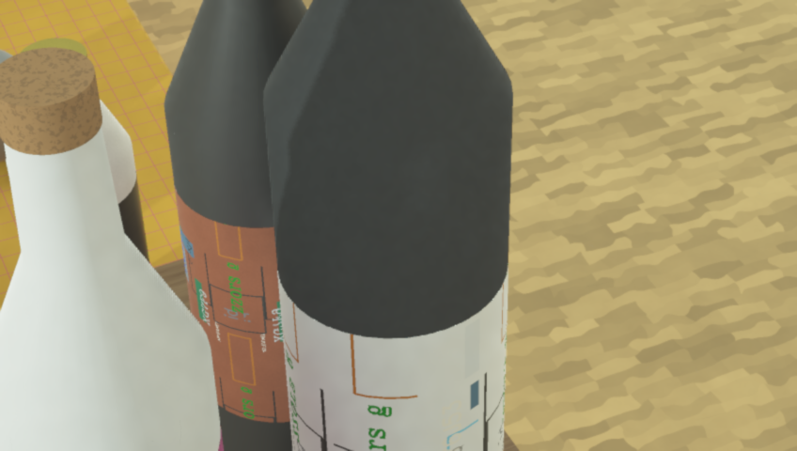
Any idea how far the surface at column 603, row 231 is from the surface at column 301, row 448? [centimeters] No need to be exact.
Answer: 120cm
How far off is the surface at column 367, row 427 from whoever took this picture? [centimeters] No need to be exact.
Answer: 64cm
distance camera the surface at column 596, row 211
[centimeters] No need to be exact.
Answer: 187cm
Say how far the surface at column 215, row 239 is from the surface at column 367, row 427. [centimeters] No need to be exact.
Answer: 10cm
Now determine: the surface at column 603, row 231 or the surface at column 28, row 132, which is farther from the camera?
Answer: the surface at column 603, row 231
Which of these is closer to the viewer: the surface at column 142, row 379 or the surface at column 301, row 448?
Answer: the surface at column 142, row 379
